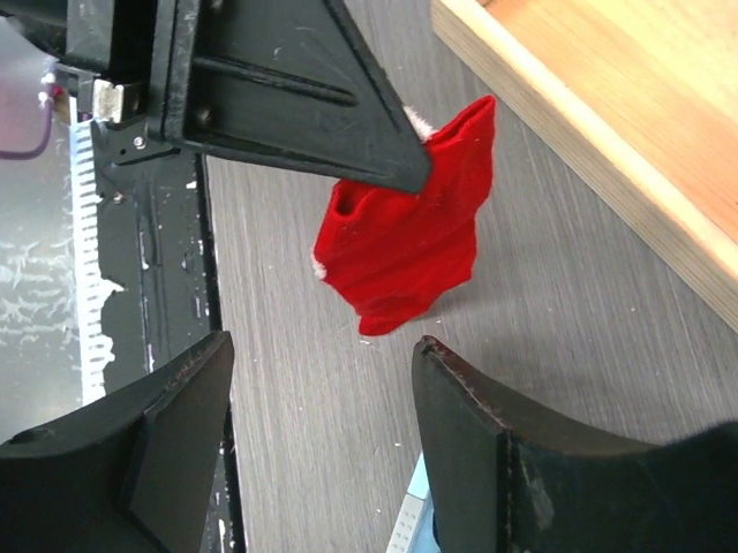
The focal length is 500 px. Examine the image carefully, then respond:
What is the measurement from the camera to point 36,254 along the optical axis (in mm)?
443

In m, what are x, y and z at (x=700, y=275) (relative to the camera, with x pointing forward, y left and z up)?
(0.331, -0.209, 0.000)

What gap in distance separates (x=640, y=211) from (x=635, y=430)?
145 mm

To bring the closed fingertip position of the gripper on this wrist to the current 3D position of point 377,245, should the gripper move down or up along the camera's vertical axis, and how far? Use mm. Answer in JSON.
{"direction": "up", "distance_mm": 32}

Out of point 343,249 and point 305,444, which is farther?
point 305,444

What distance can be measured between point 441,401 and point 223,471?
1.085ft

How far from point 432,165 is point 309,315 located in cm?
24.7

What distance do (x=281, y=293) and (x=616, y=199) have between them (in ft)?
0.826

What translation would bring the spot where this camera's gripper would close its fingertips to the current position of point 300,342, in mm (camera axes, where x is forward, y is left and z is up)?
(243, 39, -32)

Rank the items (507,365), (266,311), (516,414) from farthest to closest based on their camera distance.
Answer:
(266,311) → (507,365) → (516,414)

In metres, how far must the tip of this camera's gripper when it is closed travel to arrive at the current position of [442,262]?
0.106

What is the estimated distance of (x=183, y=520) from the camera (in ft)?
0.318

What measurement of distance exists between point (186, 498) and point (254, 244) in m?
0.326

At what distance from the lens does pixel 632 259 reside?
0.362 m

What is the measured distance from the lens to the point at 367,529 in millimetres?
362

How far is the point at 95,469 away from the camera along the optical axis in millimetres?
59

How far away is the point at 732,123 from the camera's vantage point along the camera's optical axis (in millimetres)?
361

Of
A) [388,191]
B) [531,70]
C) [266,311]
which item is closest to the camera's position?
[388,191]

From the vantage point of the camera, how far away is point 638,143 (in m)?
0.369

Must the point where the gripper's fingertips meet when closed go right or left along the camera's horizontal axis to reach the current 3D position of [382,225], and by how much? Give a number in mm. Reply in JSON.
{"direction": "right", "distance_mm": 20}

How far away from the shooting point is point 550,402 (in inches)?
14.02

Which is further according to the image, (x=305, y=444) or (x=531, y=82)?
(x=305, y=444)

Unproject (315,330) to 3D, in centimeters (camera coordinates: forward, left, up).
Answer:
(39.1, 4.3, -4.2)

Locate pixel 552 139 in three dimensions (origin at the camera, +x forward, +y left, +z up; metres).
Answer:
(0.370, -0.131, 0.098)

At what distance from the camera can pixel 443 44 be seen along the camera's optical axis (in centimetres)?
41.0

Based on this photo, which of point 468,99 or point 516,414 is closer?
point 516,414

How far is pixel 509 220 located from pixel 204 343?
29.5 centimetres
